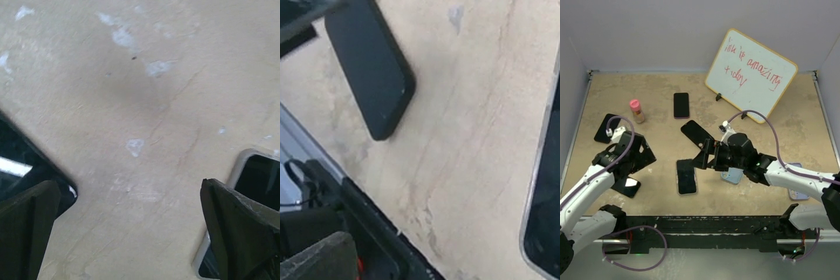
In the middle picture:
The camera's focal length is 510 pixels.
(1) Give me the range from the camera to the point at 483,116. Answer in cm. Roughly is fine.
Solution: 32 cm
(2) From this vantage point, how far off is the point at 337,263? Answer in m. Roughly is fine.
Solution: 0.14 m
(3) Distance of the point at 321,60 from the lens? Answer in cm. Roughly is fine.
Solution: 53 cm
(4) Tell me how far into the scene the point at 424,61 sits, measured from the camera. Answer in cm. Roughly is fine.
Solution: 37 cm
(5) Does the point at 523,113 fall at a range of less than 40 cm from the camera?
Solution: yes
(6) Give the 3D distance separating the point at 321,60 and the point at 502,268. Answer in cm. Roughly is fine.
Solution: 30 cm
